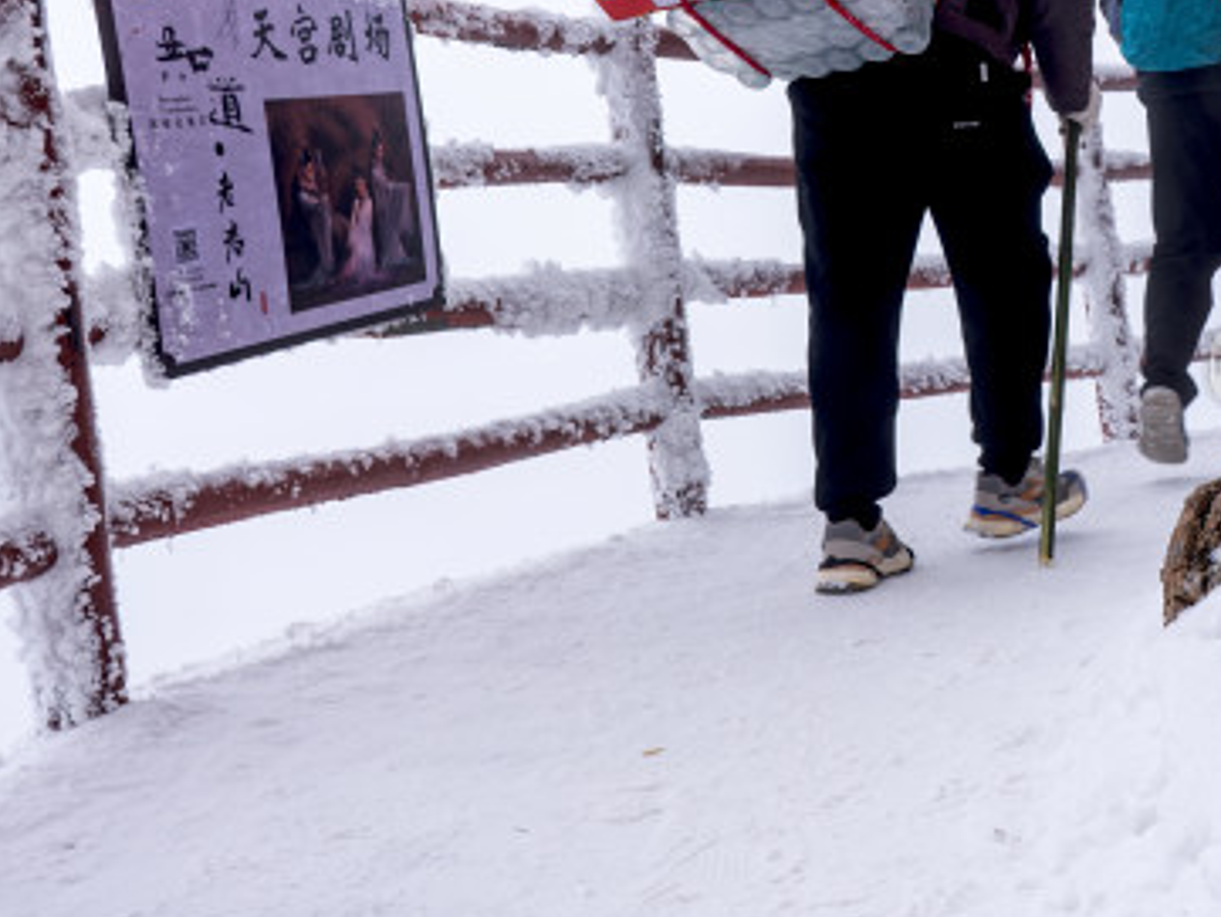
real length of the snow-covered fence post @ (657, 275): 1.10 meters
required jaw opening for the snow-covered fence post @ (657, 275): 0.11 meters
